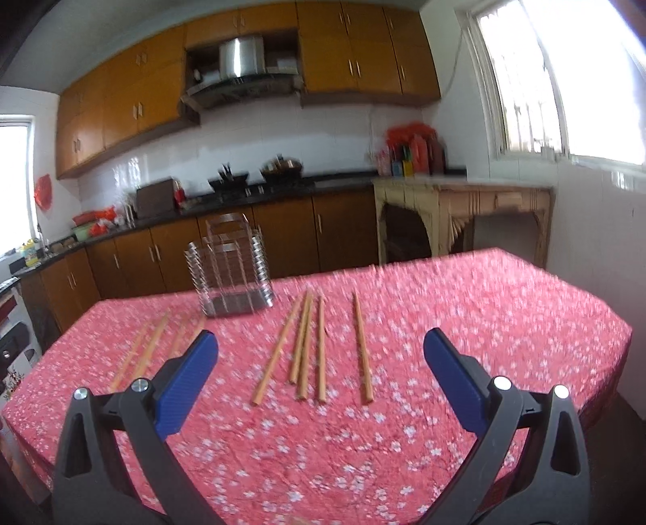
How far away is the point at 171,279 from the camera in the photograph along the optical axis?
152.7 cm

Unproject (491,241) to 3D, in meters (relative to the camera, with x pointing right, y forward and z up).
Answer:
(1.211, 1.474, 0.157)

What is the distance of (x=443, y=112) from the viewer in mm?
1597

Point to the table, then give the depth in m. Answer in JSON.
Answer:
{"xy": [504, 307], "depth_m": 0.344}

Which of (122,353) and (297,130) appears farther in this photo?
(297,130)

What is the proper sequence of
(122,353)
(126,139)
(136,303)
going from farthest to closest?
(126,139) → (136,303) → (122,353)

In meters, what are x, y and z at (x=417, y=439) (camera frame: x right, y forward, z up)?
(0.088, 0.175, -0.162)

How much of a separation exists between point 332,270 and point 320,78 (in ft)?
4.58

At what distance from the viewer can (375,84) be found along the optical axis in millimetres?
1467

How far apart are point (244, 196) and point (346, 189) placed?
663 millimetres

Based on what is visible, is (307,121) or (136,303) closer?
(136,303)

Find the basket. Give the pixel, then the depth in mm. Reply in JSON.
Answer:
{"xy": [228, 271], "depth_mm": 411}

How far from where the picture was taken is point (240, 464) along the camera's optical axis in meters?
0.16

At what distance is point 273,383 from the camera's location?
26.9 cm

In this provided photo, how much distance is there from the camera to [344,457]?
0.17 m

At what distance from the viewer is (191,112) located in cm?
148.8

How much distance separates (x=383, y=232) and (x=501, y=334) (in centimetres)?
129.4

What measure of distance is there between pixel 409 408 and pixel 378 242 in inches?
56.42

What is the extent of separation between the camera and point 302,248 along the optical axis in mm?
1605
